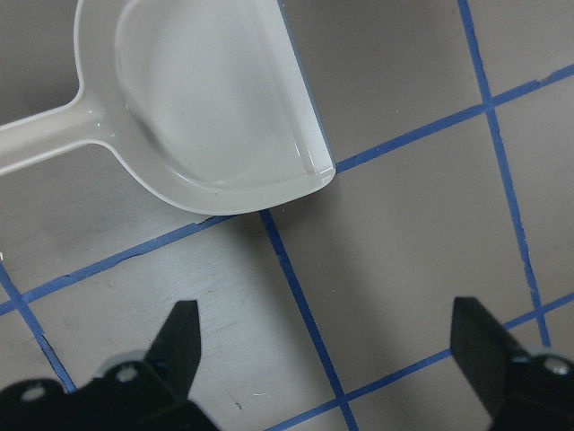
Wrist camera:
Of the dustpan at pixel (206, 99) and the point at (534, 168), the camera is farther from the point at (534, 168).
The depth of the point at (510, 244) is 0.437 meters.
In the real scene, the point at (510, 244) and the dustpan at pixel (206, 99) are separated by 0.337 meters, point to point.
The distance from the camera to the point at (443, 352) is 0.453 meters.
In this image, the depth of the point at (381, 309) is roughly 0.431 meters.
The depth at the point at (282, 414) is 0.440 meters.
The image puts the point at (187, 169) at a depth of 0.372 meters.
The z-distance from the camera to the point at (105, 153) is 0.363 meters.
